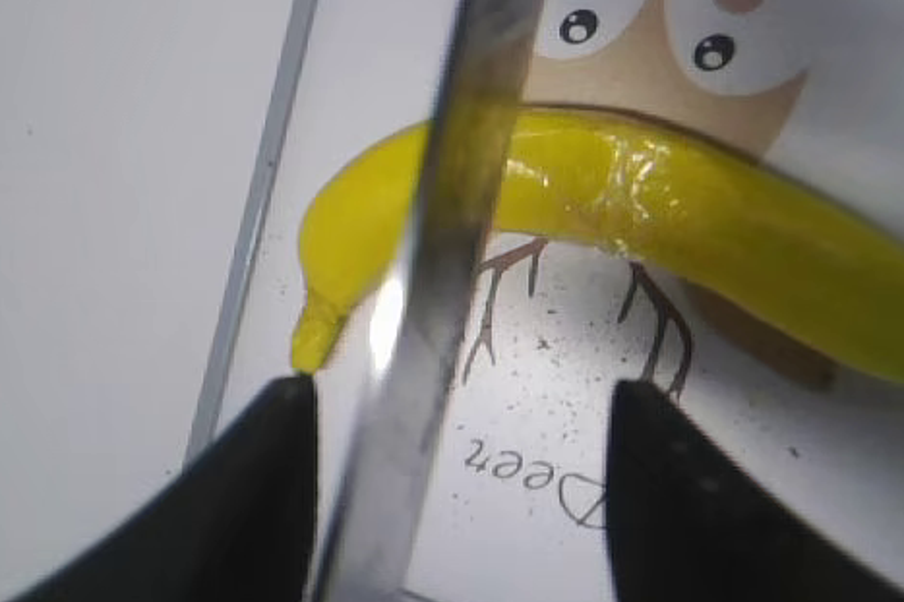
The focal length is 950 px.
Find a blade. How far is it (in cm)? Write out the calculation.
Position in the image: (421, 314)
Edge pixels: (410, 219), (484, 236)
Apparent span = sqrt((484 - 410)**2 + (236 - 219)**2) = 76 px
Actual span ~ 2.2 cm
Distance = focal length * actual span / apparent span = 950 * 2.2 / 76 = 27.5 cm
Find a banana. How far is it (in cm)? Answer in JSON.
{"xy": [643, 190], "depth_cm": 23.9}
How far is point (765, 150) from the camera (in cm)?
26.1
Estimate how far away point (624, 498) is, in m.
0.11
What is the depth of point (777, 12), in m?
0.26
